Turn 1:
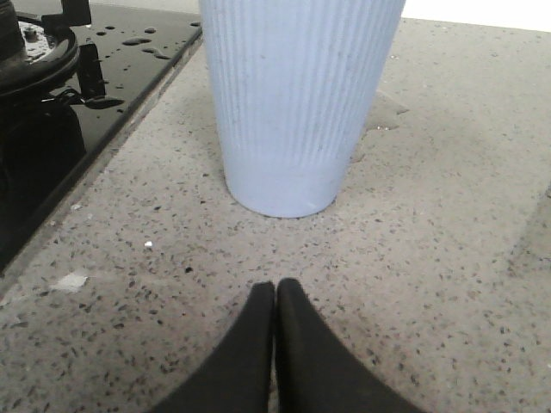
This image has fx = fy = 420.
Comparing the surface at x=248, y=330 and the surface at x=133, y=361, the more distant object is the surface at x=133, y=361.
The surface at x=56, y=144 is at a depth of 219 mm.
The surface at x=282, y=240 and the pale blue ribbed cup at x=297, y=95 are 64 mm apart.
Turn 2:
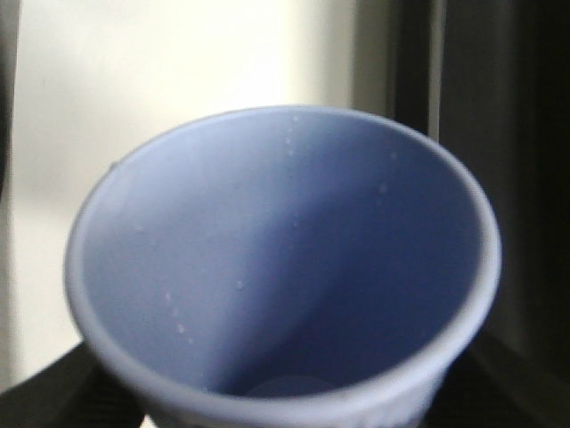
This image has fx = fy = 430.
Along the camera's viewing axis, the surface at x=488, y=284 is 80 mm out.
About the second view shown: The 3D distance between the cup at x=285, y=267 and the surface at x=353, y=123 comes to 55 mm.
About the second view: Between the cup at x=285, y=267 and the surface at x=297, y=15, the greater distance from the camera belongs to the surface at x=297, y=15.
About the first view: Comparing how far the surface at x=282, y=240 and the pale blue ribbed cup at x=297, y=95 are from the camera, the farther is the surface at x=282, y=240.
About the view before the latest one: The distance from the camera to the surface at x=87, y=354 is 133 mm.
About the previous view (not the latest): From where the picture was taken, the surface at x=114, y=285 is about 155 mm away.
